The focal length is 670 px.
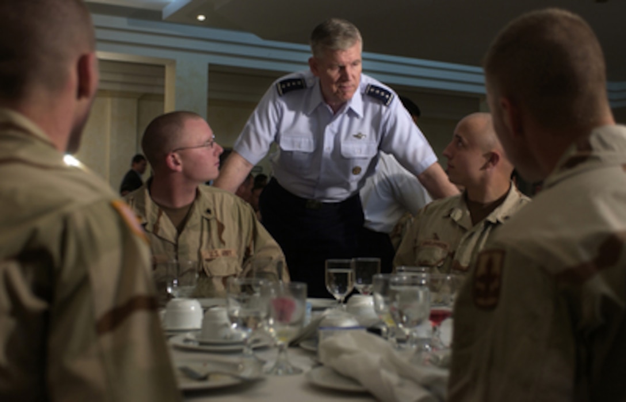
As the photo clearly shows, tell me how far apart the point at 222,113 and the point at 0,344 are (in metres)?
12.8

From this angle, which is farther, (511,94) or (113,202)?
(511,94)

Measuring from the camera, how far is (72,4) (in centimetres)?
100

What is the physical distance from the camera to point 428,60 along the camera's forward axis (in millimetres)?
9484

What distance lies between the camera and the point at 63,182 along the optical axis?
2.82 ft

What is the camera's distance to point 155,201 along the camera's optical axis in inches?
111

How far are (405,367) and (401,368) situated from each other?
11 millimetres

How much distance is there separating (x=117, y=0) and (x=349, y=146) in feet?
16.3

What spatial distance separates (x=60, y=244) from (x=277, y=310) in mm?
585

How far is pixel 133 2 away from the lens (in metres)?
7.34

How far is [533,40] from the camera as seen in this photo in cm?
110

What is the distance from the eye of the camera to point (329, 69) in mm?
3051

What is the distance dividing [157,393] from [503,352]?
48 centimetres

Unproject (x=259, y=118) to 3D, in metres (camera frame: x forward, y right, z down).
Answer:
(3.26, -0.26, -0.40)

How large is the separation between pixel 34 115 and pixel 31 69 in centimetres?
6

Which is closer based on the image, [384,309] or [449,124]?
[384,309]

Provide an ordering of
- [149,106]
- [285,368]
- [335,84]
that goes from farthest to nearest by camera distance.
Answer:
[149,106] → [335,84] → [285,368]

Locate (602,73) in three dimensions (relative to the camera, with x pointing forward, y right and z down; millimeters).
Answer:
(1105, 475, -209)

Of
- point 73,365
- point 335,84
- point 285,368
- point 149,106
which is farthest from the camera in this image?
point 149,106

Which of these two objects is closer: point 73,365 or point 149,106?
point 73,365

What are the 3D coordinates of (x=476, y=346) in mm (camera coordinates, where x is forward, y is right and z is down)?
(997, 241, 215)

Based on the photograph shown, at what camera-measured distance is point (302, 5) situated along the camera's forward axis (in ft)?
22.4

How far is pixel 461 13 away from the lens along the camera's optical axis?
6965mm
